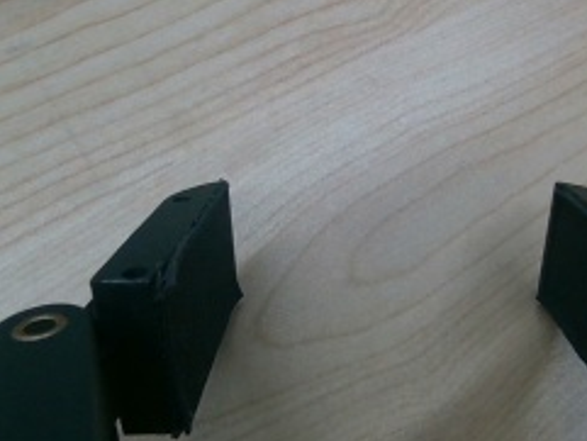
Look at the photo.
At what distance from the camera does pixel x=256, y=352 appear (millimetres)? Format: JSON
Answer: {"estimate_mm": 101}
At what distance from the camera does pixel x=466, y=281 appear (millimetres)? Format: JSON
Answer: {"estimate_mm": 103}
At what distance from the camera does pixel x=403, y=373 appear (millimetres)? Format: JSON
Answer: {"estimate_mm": 97}
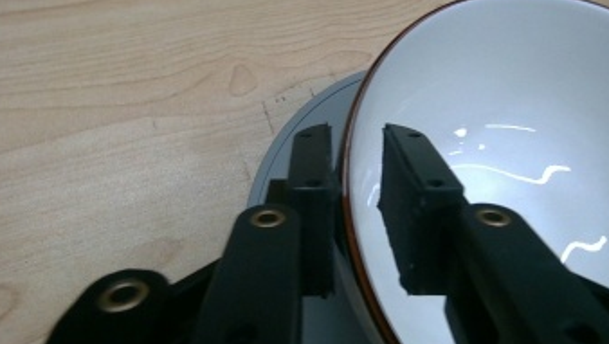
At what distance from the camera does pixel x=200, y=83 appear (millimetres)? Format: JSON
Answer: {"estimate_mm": 160}
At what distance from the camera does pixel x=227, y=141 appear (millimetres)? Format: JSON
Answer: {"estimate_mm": 153}
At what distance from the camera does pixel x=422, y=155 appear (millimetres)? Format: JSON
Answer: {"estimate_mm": 84}
